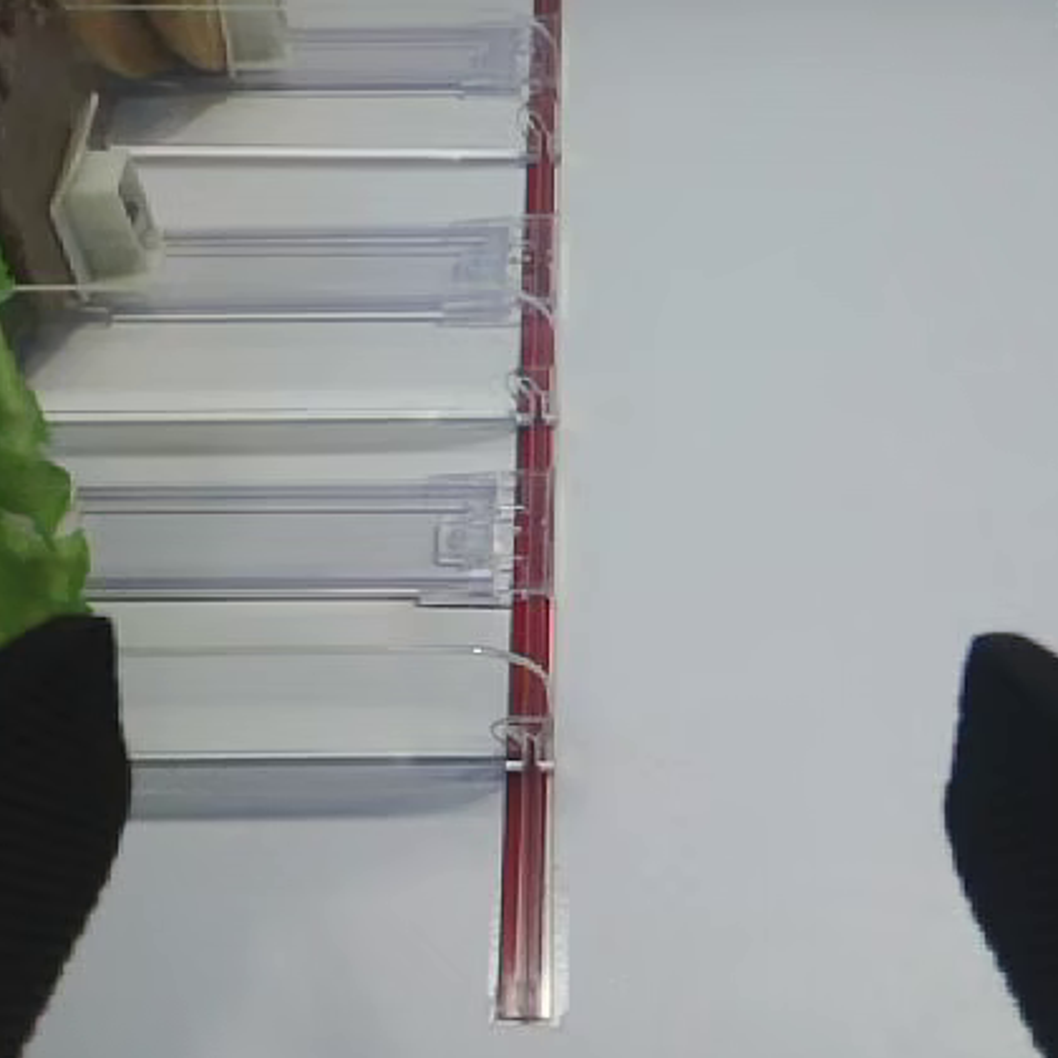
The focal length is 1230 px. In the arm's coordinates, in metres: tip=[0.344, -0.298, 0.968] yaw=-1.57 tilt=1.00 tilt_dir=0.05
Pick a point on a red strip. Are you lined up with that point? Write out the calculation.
Red strip: at (525, 900)
Spot straight below the gripper: (610, 1021)
Error right in the image ≈ -0.019 m
Error up in the image ≈ 0.025 m
Image right, in the arm's axes = (cos(yaw), sin(yaw)) = (cos(-1.57), sin(-1.57)) = (0.001, -1.000)
Image up, in the arm's axes = (-sin(yaw), cos(yaw)) = (1.000, 0.001)
Move = error right × image right + error up × image up = -0.019 × (0.001, -1.000) + 0.025 × (1.000, 0.001) = (0.025, 0.019) m
Goal = tip + move = (0.344, -0.298) + (0.025, 0.019) = (0.369, -0.279) m
Length of the move = √(0.025² + 0.019²) = 0.031 m
Lined up (within 0.02 m)? 0.031 ≥ 0.02, so no
